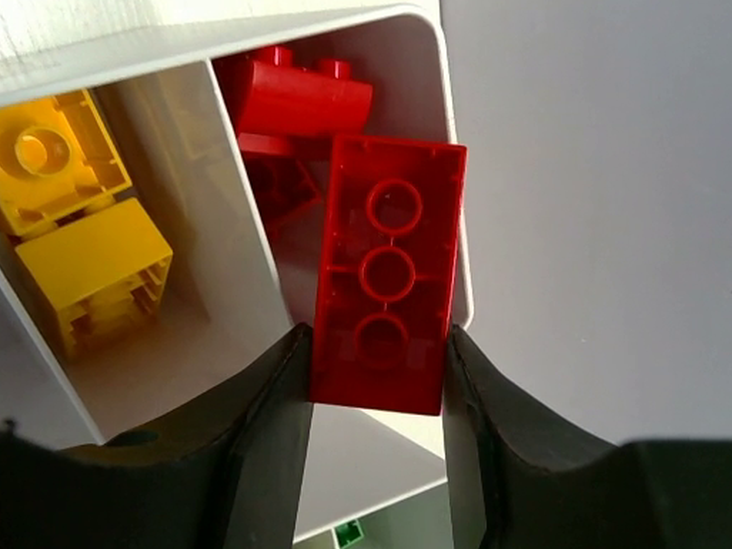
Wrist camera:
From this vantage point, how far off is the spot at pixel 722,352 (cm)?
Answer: Approximately 27.5 centimetres.
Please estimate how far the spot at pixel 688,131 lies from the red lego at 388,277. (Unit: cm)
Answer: Looks like 19.1 centimetres.
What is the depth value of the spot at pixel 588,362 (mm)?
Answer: Looks like 343 millimetres.
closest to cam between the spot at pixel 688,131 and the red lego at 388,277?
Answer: Going with the red lego at 388,277.
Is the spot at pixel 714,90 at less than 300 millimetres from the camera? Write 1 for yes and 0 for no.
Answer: 1
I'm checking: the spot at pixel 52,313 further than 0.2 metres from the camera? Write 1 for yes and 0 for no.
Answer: 0
